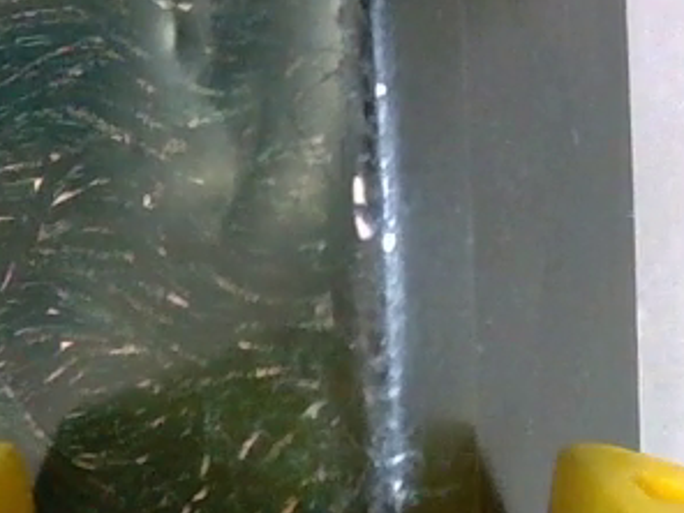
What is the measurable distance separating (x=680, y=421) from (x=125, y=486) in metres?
0.09

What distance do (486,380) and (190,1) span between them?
4.5 centimetres

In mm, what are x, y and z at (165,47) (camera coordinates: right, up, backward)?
(-14, 17, -72)

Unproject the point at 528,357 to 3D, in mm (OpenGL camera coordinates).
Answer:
(20, -11, -101)

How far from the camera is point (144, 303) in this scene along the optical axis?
79 millimetres

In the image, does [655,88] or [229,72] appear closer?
[229,72]

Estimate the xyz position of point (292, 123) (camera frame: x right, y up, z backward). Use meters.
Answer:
(-0.004, 0.010, -0.068)

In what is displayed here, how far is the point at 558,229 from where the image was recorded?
0.371 feet

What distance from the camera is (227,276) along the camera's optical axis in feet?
0.24

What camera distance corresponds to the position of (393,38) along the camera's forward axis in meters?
0.07

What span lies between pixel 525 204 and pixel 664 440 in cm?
6.2

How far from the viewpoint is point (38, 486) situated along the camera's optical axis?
9.0 centimetres

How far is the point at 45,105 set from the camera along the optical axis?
0.08 metres

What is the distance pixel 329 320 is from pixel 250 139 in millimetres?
15

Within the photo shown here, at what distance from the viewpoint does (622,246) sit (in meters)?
0.14

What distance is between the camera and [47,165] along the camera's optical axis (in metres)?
0.08

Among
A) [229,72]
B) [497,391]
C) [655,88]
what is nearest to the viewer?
[229,72]

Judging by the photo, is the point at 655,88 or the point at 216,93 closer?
the point at 216,93

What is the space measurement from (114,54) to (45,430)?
0.04m

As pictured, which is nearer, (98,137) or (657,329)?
(98,137)

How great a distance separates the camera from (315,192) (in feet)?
0.23

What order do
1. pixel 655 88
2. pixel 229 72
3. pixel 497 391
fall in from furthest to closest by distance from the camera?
pixel 655 88 > pixel 497 391 > pixel 229 72

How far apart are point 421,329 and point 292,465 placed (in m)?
0.01
